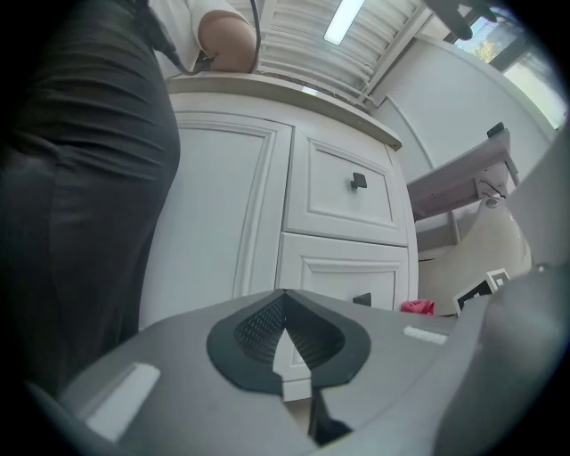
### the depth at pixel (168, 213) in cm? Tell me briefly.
About 15.4 cm.

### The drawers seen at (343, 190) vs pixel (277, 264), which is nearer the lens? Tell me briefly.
Pixel (277, 264), by the look of it.

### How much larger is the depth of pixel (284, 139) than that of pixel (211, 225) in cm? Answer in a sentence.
I'd say 6.1 cm.

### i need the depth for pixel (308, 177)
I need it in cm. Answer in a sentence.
It's about 21.6 cm away.

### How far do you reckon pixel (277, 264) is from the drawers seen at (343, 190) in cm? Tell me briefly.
Estimated: 17.5 cm.

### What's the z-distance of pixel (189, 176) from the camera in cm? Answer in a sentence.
The camera is 17.3 cm from pixel (189, 176).

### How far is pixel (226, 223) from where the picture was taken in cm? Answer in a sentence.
Its depth is about 17.0 cm.

